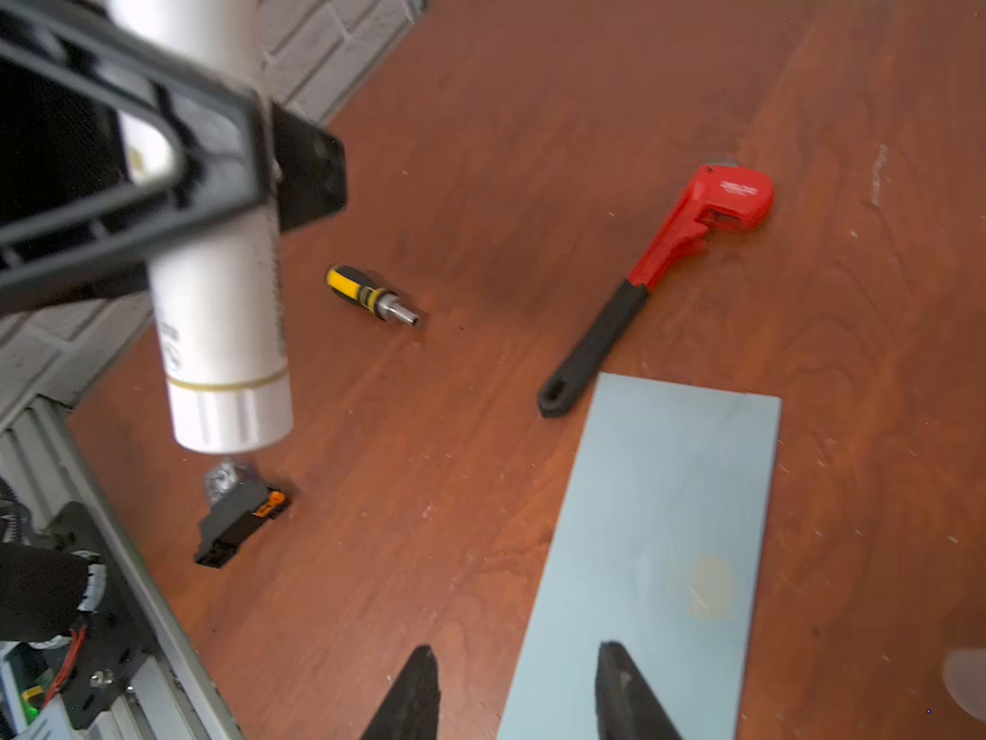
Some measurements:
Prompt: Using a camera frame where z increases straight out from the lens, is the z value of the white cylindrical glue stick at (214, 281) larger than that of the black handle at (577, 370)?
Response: no

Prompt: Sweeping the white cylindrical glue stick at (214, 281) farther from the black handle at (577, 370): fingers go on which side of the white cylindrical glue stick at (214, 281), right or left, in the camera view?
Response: right

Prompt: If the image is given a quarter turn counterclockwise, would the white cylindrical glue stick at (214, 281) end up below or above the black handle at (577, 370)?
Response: below

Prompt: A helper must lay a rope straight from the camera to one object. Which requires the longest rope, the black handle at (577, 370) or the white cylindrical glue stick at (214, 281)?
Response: the black handle

